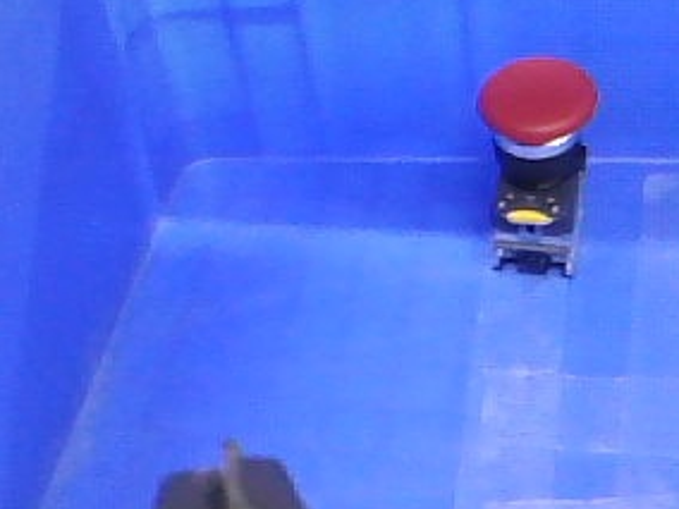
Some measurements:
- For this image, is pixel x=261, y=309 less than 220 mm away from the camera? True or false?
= false
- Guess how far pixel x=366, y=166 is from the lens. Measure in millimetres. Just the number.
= 503
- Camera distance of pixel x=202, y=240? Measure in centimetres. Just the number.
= 48.7
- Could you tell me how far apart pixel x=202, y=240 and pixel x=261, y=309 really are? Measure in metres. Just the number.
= 0.049
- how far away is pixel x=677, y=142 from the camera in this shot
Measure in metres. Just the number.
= 0.472
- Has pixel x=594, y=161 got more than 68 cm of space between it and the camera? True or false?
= false
